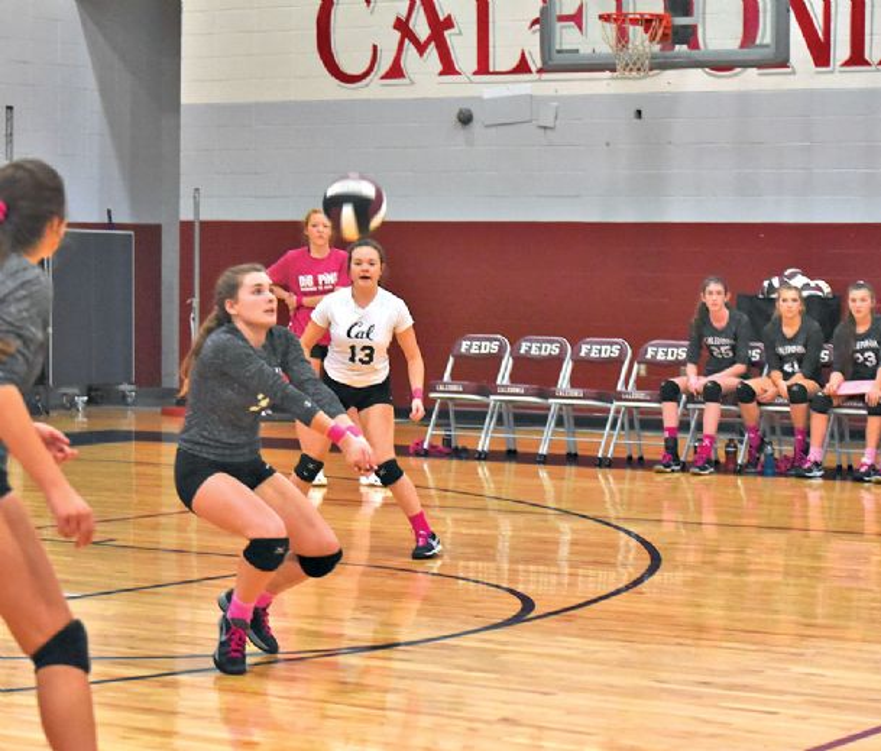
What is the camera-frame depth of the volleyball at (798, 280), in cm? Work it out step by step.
Opposite edges: (783, 272), (809, 283)
Physical size parallel to the image plane ≈ 25.0 cm
Apparent size = √((809 - 783)² + (283 - 272)²) = 28 px
Focal length ≈ 1670 px
Depth = focal length · physical size / apparent size = 1670 · 25.0 / 28 = 1491.1 cm
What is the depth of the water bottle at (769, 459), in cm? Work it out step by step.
Opposite edges: (769, 442), (769, 477)
Physical size parallel to the image plane ≈ 27.0 cm
Apparent size = 477 - 442 = 35 px
Depth = focal length · physical size / apparent size = 1670 · 27.0 / 35 = 1288.3 cm
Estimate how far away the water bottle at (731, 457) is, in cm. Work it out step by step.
Opposite edges: (732, 438), (730, 471)
Physical size parallel to the image plane ≈ 26.8 cm
Apparent size = √((732 - 730)² + (471 - 438)²) = 33 px
Depth = focal length · physical size / apparent size = 1670 · 26.8 / 33 = 1356.2 cm
